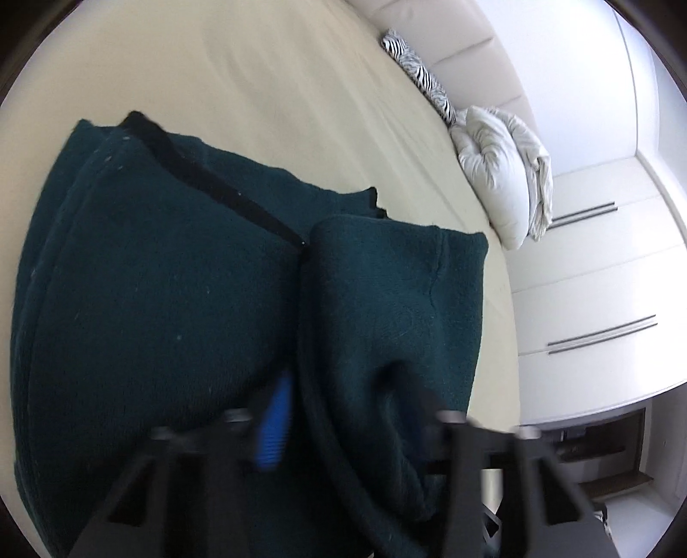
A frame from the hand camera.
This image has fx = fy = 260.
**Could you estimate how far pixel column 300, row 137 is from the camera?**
18.7 cm

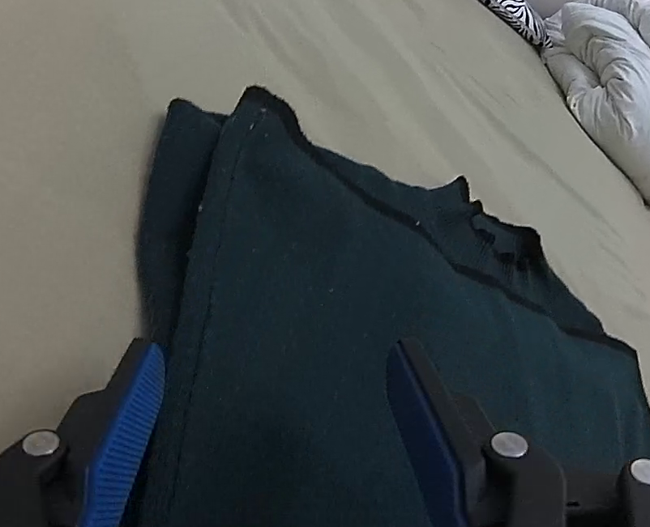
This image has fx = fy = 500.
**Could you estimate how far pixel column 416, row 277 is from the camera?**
25.8 cm

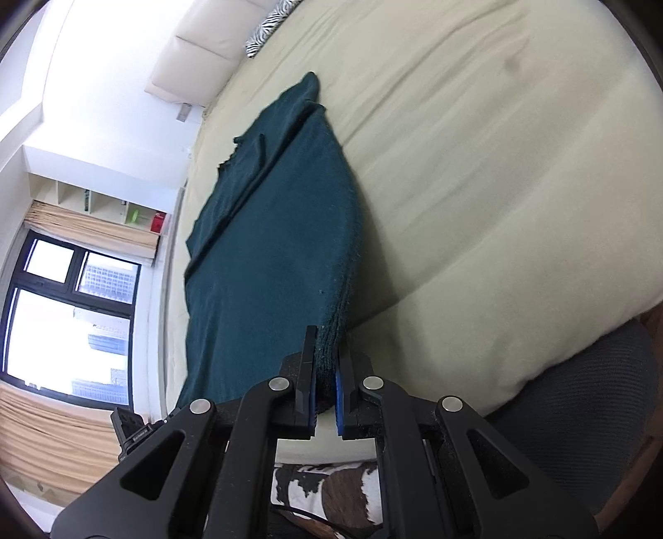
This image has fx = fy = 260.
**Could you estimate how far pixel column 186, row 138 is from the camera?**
200.5 cm

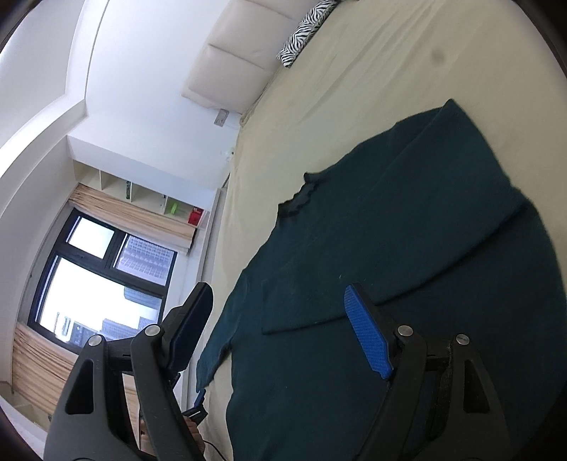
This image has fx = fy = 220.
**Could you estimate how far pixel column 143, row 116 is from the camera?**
182.1 cm

